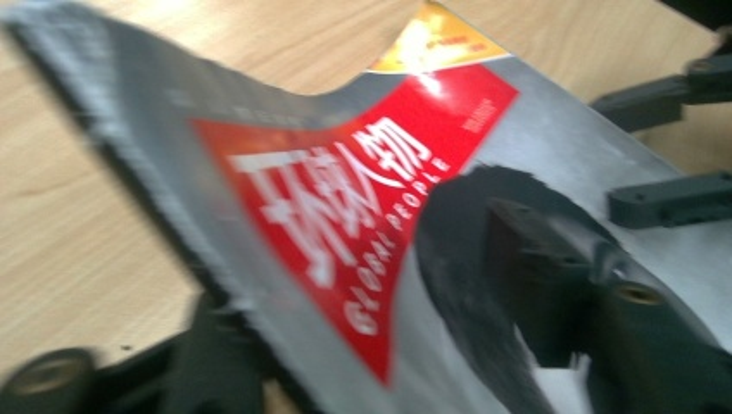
**Question:** How far apart, point to point, are the surface at x=152, y=319 and the magazine @ x=346, y=214 in centimetres? Leave out the unit.
**Answer:** 7.2

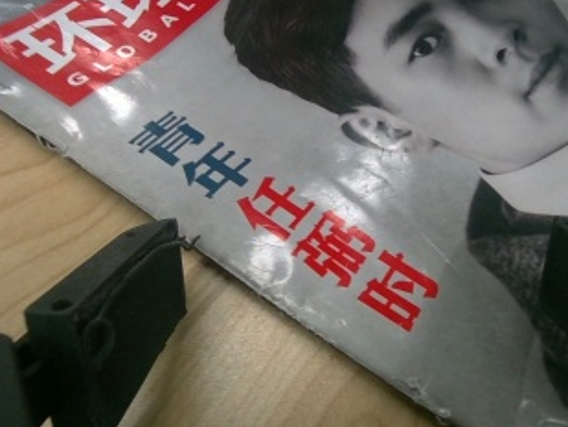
**Question:** How far apart, point to point, are the cover @ x=342, y=175 and the surface at x=291, y=118 in centimetres? Leave out the unit.
**Answer:** 2.6

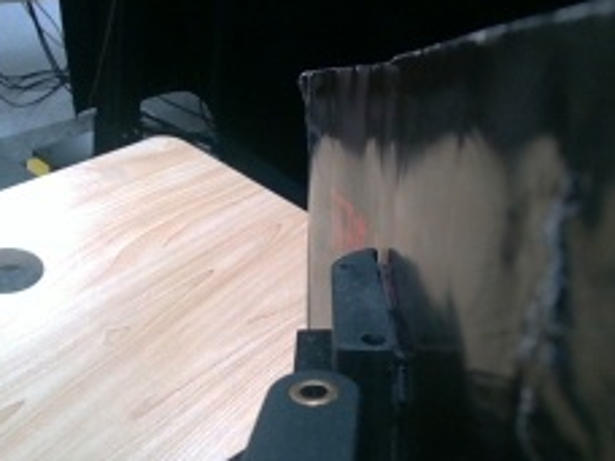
**Question:** How far apart, point to point, are the surface at x=82, y=128 and the surface at x=52, y=76 in centimetres? Leave out the unit.
**Answer:** 23.1

